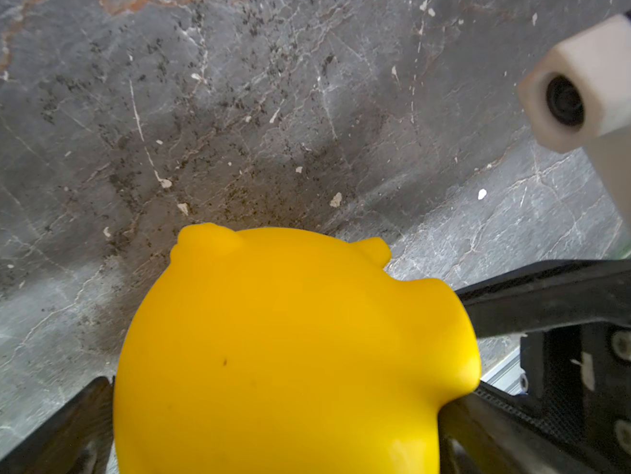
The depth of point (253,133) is 0.133 meters.
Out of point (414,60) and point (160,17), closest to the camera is point (160,17).
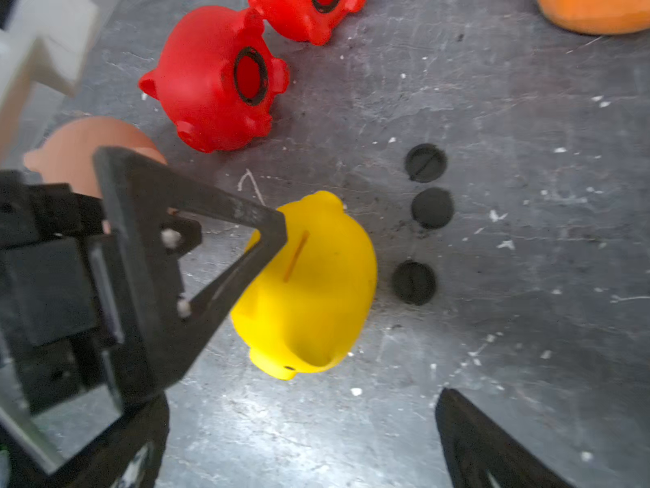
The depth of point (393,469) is 0.215 meters.
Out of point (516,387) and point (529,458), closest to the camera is point (529,458).
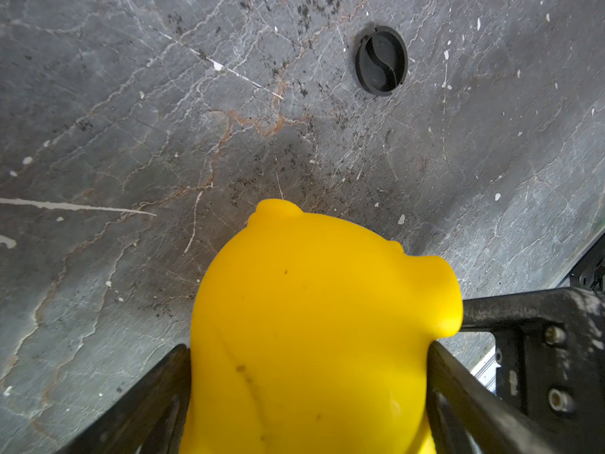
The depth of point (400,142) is 0.176 meters.
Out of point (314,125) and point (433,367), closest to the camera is point (433,367).
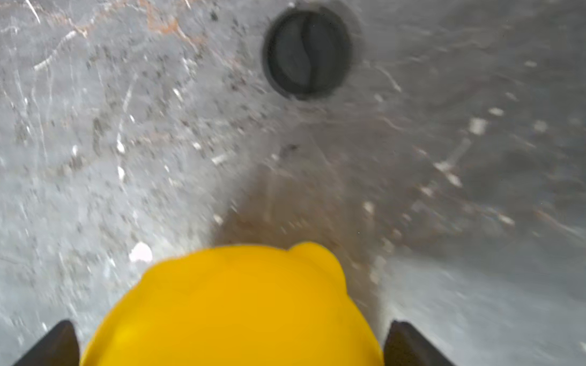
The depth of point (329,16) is 0.144 meters.
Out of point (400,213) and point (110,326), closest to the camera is point (110,326).
